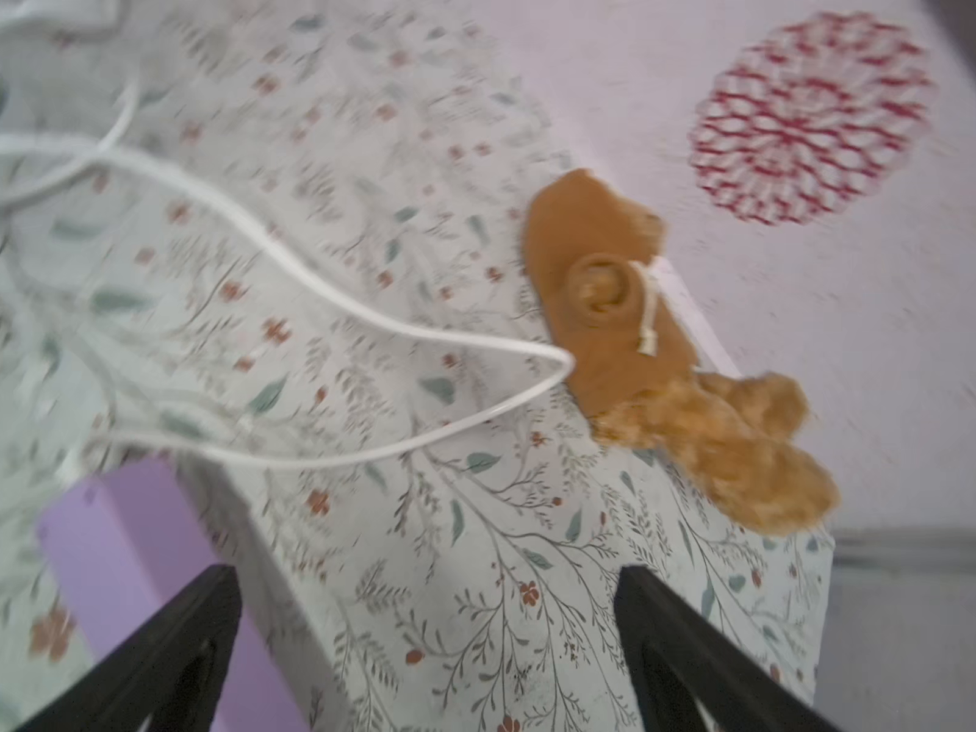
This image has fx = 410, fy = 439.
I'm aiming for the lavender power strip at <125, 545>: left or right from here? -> I'd say left.
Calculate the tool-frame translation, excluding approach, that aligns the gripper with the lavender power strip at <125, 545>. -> Move 11.3 cm left and 3.8 cm down.
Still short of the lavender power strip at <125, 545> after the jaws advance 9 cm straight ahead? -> no
